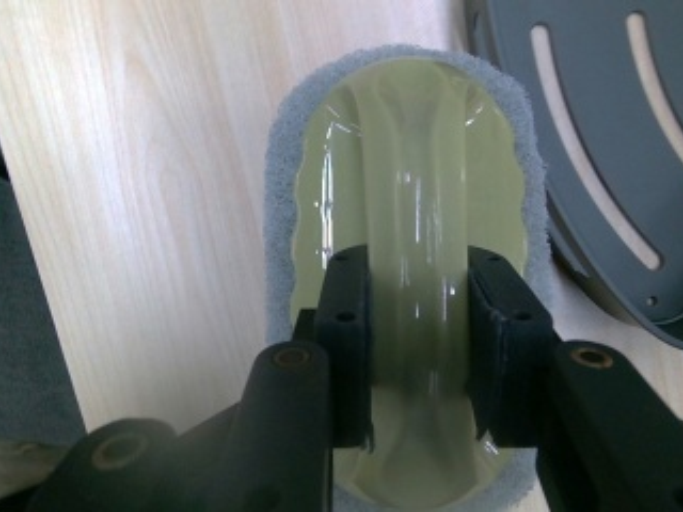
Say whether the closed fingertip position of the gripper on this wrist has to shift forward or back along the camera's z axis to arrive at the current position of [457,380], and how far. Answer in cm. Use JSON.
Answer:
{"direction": "back", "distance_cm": 2.5}

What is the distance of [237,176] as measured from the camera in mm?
214

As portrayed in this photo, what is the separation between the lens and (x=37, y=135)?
0.222 metres

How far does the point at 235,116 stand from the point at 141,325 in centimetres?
10.8

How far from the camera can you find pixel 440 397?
87mm

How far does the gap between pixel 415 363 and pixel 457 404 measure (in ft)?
0.038

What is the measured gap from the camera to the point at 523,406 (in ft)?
0.248

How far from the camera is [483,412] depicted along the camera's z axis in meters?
0.081

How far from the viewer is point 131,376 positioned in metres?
0.230

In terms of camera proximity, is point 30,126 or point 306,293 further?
point 30,126

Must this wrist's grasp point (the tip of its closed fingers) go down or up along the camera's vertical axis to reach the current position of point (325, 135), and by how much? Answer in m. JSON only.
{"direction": "up", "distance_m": 0.033}

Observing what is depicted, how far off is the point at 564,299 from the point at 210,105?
0.181 metres

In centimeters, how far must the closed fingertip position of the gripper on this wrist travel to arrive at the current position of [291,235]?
3.1

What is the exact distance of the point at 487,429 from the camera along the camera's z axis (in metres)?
0.080

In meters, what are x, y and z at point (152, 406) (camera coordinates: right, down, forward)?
(-0.091, 0.073, 0.231)

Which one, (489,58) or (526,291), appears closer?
(526,291)

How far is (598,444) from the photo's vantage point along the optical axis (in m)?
0.053

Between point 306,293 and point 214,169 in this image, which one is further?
point 214,169

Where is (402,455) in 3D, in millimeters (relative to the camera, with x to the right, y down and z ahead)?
(12, 39, 89)

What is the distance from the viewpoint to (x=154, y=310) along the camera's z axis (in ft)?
0.740

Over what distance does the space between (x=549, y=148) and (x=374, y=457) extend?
160 millimetres

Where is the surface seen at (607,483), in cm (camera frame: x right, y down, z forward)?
(3.0, 2.6, 5.1)

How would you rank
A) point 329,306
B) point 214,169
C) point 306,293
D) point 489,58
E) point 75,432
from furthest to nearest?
point 75,432
point 214,169
point 489,58
point 306,293
point 329,306

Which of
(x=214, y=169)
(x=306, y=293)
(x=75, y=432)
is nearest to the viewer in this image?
(x=306, y=293)

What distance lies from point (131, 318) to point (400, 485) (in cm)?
17.7

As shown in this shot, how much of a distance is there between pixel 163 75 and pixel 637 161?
0.212 meters

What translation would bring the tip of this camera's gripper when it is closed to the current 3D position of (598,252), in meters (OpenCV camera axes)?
(0.097, -0.008, 0.085)
